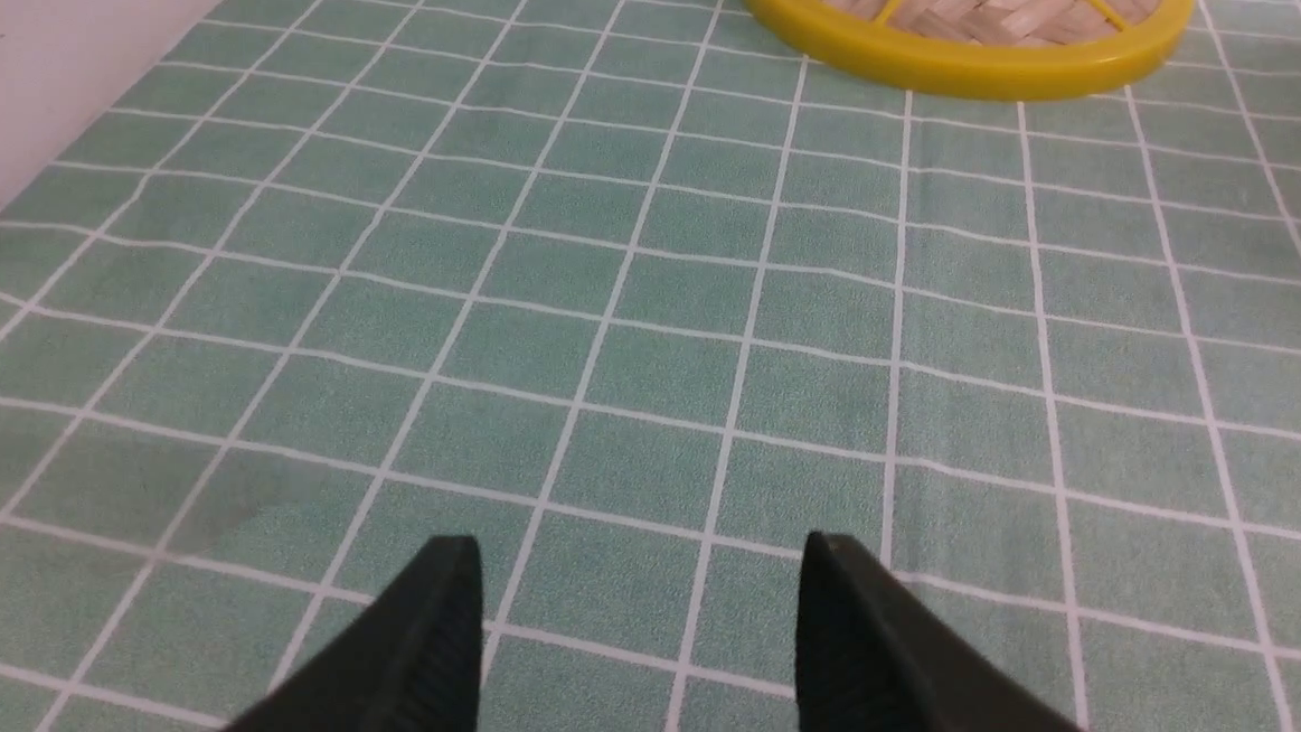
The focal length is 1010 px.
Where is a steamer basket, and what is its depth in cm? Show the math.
Location: (961, 11)
Endpoints: (753, 12), (1190, 12)
Size in the image = 1190 - 753 = 437 px
Real size ≈ 21.4 cm
Depth = focal length * real size / size in the image = 1010 * 21.4 / 437 = 49.5 cm
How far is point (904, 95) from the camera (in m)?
0.473
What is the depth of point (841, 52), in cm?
48.5
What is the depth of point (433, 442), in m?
0.321
